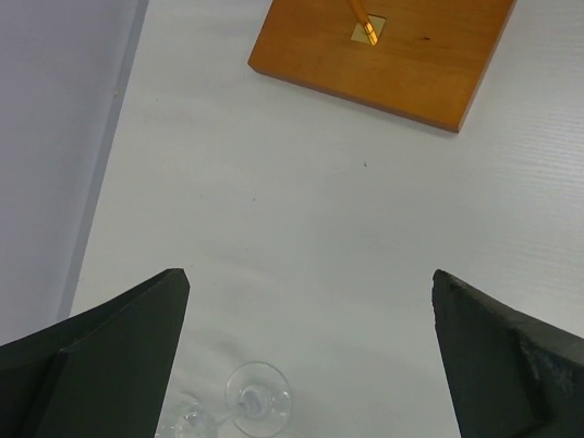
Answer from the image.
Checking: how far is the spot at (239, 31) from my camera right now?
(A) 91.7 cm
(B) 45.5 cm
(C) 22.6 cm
B
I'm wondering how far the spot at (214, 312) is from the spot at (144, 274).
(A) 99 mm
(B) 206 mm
A
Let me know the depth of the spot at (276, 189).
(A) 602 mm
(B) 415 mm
B
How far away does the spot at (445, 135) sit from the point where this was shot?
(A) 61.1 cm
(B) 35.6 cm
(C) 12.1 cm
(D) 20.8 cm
B
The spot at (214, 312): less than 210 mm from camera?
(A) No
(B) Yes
A
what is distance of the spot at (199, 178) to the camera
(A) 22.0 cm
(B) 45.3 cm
B
